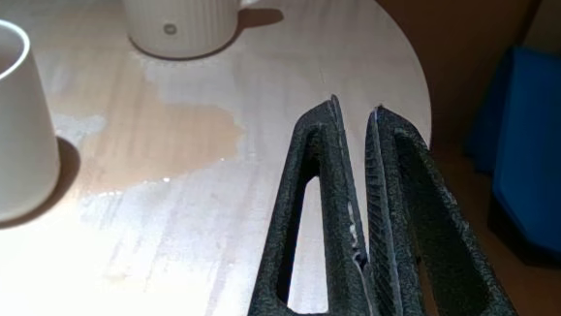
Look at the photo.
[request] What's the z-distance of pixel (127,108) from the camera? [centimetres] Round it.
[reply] around 47 cm
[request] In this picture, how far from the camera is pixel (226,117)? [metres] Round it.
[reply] around 0.46 m
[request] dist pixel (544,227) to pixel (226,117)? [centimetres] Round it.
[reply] around 43 cm
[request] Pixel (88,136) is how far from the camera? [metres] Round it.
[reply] around 0.45 m
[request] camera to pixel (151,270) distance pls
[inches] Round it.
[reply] around 14 in
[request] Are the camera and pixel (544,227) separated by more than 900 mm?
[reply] no
